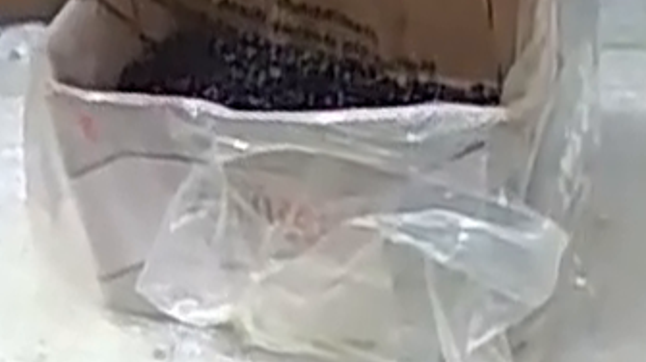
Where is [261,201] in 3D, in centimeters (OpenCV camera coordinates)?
(-1.5, 0.5, 35.1)

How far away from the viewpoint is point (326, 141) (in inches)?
13.13

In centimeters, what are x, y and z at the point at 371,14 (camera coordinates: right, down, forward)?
(1.4, -4.7, 40.3)

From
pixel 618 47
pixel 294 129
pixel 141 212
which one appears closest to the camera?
pixel 294 129

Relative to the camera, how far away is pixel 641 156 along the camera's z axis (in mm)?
432

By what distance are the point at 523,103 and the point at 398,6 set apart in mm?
76

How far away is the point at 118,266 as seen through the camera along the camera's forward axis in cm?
38.4

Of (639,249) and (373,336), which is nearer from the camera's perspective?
(373,336)

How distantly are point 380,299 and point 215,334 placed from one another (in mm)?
52

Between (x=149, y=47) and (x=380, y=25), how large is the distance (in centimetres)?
6.6

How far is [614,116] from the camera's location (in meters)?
0.446

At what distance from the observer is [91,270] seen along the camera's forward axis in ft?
1.282

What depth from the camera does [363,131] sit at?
33.0cm

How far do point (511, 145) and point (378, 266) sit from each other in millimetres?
44

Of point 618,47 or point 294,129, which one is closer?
point 294,129

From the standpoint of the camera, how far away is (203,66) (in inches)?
16.05

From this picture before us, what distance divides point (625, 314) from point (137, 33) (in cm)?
15.4

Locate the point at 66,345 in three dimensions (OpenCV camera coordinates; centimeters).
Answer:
(-6.9, 4.5, 39.1)

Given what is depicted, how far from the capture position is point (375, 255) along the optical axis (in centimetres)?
34.2

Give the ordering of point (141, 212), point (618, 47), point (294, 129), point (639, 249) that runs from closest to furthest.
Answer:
point (294, 129)
point (141, 212)
point (639, 249)
point (618, 47)

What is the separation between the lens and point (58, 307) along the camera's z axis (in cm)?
39.6

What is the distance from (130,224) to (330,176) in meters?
0.062
